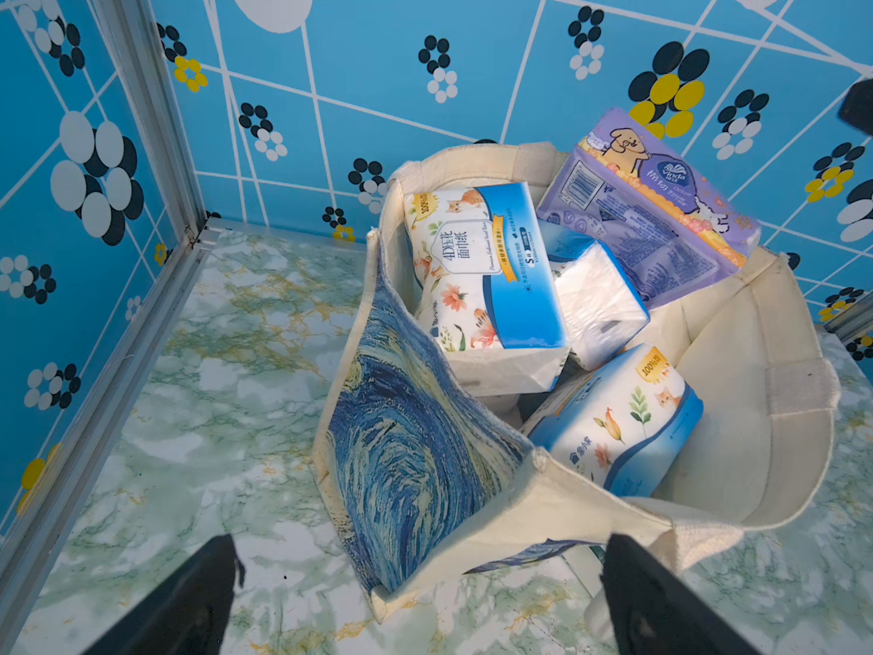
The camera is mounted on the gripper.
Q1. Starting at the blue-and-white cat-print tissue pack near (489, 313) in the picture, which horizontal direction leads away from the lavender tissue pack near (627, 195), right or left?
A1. left

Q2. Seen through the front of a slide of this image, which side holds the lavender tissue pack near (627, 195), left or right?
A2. right

